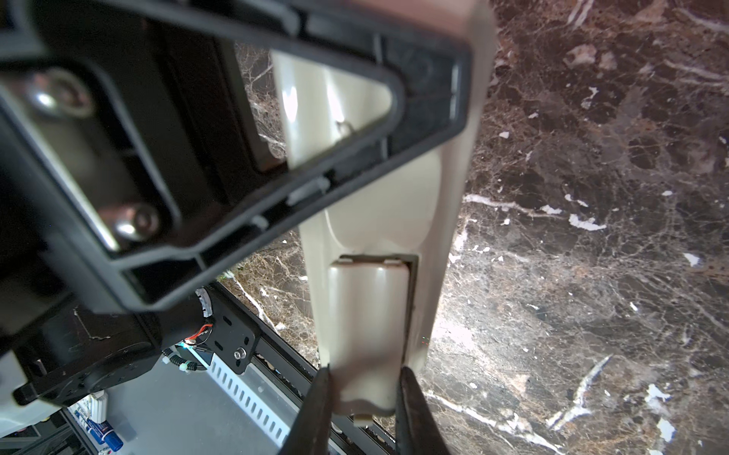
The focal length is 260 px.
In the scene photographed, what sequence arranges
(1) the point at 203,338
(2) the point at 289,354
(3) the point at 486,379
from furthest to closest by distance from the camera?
(1) the point at 203,338 > (2) the point at 289,354 > (3) the point at 486,379

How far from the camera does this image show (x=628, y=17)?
0.507 ft

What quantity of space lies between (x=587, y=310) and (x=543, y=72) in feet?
0.52

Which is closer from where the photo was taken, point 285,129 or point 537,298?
point 285,129

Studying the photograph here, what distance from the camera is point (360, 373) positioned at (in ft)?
0.28

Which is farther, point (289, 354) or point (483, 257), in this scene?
point (289, 354)

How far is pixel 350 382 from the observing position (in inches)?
3.34

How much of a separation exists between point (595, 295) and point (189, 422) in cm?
52.9

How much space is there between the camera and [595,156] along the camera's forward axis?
16.9 cm

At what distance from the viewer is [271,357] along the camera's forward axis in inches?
12.11

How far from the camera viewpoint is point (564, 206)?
0.18 m

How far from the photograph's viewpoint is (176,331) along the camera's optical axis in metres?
0.28

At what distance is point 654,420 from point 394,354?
0.23 meters

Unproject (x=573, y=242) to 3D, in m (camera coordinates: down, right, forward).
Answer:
(0.004, 0.150, 0.180)

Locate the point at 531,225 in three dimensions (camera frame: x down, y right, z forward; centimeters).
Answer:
(-0.8, 12.5, 18.8)

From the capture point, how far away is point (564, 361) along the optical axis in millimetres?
192

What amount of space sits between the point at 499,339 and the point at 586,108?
166mm

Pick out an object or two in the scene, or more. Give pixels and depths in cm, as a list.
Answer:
- lid (367,315): 7.7 cm
